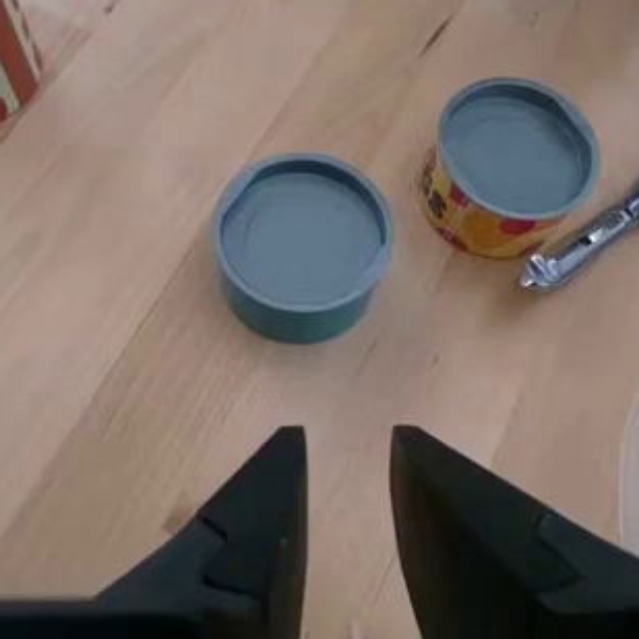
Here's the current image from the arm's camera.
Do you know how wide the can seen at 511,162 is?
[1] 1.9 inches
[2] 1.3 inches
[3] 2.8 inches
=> 3
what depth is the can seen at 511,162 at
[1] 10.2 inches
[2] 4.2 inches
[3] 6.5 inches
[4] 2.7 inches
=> 1
